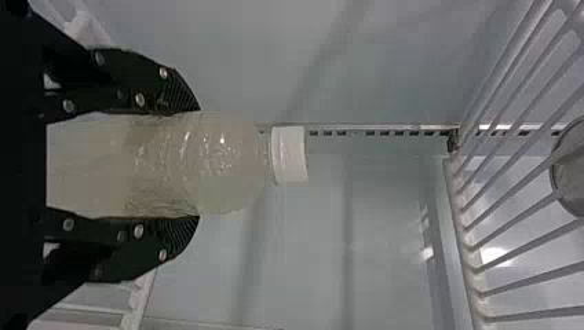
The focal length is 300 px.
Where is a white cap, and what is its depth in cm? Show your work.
Position in the image: (287, 154)
Edges: (272, 156), (305, 154)
Size in pixels = sqrt((305 - 272)**2 + (156 - 154)**2) = 33 px
True size ~ 1.5 cm
Depth = focal length * true size / size in pixels = 300 * 1.5 / 33 = 13.6 cm
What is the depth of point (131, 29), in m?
0.220
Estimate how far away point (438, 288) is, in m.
0.262
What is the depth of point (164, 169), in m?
0.132
